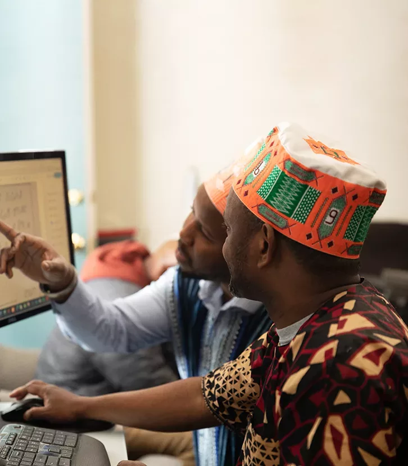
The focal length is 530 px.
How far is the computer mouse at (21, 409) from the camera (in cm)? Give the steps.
Edge pixels: (5, 421), (38, 397)
Physical span ≈ 7.7 cm
Span in pixels = √((38 − 5)² + (421 − 397)²) = 41 px
Depth = focal length × physical span / span in pixels = 530 × 7.7 / 41 = 99.5 cm
